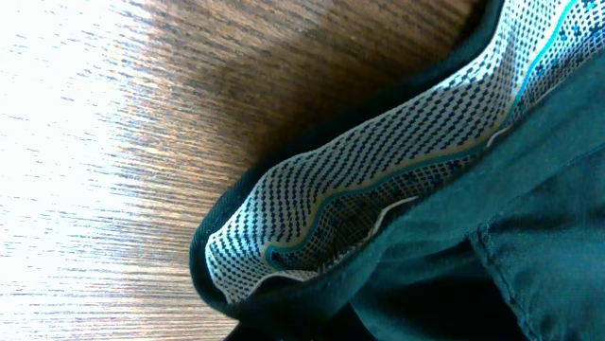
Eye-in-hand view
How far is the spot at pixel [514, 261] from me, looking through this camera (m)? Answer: about 0.126 meters
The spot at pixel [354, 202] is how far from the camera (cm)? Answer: about 8.3 centimeters
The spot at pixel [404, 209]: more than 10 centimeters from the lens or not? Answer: no
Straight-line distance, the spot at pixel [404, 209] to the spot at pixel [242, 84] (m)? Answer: about 0.055 meters
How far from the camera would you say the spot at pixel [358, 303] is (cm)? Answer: about 10.8 centimeters
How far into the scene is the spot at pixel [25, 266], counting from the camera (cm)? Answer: about 7.1 centimeters
